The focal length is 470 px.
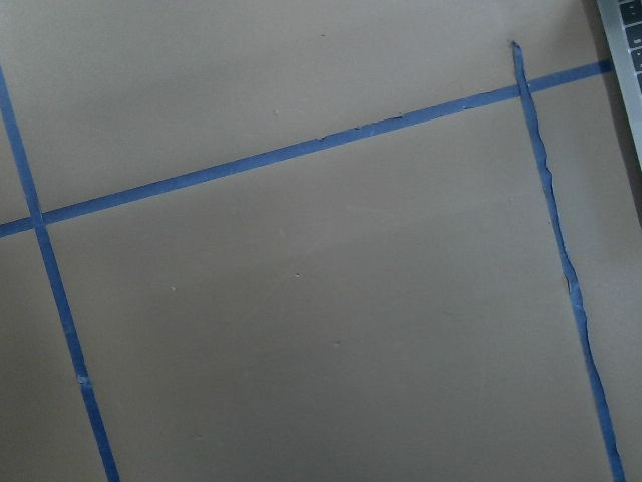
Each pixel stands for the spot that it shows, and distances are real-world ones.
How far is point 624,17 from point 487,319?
0.850ft

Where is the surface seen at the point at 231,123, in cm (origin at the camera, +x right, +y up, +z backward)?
(-7.2, 9.6, -37.2)

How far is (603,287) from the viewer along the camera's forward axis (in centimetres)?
37.5

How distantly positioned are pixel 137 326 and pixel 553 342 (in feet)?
1.101

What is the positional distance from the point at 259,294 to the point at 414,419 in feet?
0.530

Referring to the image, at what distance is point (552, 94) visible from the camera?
37.0cm

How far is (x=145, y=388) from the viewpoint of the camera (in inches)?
14.92

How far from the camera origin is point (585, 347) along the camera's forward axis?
14.82 inches

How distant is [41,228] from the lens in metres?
0.375

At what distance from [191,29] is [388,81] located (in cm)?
16.2

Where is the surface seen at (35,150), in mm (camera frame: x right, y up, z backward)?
(-229, 75, -374)

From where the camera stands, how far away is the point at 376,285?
0.376 m

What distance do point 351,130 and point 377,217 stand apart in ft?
0.238

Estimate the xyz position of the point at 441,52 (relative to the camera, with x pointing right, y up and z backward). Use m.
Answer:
(0.095, 0.151, -0.370)

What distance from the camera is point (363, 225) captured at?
37.4cm

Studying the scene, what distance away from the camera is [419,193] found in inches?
14.70

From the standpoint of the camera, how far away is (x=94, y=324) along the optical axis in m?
0.378

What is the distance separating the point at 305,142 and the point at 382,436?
246mm
